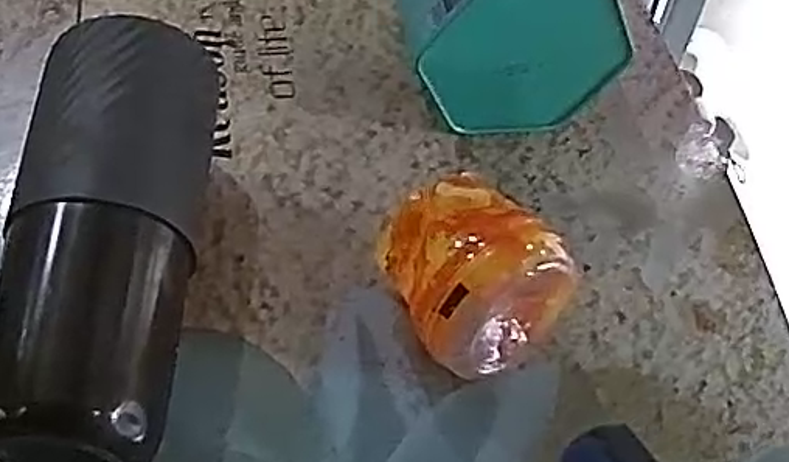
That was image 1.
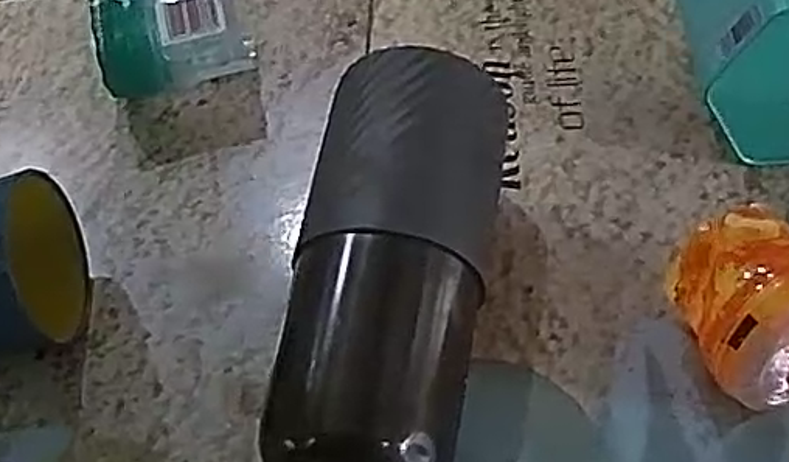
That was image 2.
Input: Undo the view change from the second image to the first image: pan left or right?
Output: Left
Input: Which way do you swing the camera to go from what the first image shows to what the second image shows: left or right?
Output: Left
